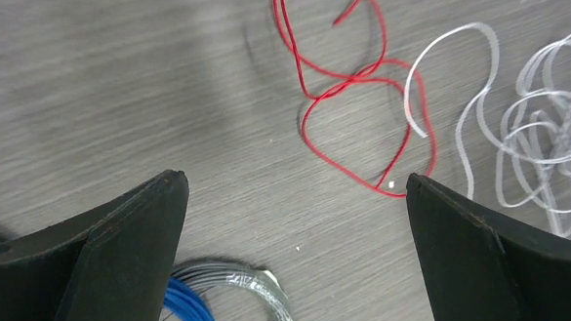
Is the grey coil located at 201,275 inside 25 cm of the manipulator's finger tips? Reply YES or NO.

YES

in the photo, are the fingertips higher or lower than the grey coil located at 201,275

higher

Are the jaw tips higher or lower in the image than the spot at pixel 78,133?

lower

